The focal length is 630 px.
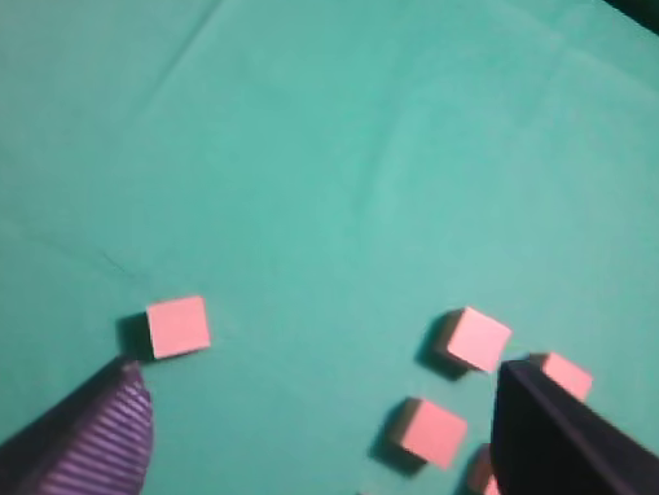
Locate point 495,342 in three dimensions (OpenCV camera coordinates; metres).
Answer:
(0.097, 0.056, 0.379)

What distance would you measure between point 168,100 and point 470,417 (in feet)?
0.900

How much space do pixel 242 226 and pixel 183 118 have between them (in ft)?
0.259

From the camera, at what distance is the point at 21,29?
0.396m

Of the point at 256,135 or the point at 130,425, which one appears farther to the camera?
the point at 256,135

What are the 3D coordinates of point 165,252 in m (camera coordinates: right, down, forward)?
(-0.100, 0.003, 0.385)

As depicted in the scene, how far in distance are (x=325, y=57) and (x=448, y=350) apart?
0.690 feet

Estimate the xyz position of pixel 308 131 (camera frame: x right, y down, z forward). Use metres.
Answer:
(-0.014, -0.077, 0.416)

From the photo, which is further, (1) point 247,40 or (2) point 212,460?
(1) point 247,40

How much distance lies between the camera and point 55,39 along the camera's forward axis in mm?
398

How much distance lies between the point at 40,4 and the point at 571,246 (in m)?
0.383

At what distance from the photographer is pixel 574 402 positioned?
0.331 ft

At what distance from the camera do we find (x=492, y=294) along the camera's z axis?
41.6 cm

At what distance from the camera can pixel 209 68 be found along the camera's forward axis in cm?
41.0

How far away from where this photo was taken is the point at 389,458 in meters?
0.390

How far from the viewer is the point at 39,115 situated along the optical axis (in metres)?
0.387

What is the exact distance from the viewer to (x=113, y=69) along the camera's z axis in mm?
399

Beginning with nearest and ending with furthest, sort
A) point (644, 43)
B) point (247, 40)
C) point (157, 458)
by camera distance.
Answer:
1. point (157, 458)
2. point (247, 40)
3. point (644, 43)

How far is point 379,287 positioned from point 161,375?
0.466 feet

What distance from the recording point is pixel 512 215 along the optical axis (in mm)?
431

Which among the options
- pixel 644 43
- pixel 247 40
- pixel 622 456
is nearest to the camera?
pixel 622 456

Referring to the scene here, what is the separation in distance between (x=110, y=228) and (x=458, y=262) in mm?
220

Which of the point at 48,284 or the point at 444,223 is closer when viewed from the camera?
the point at 48,284
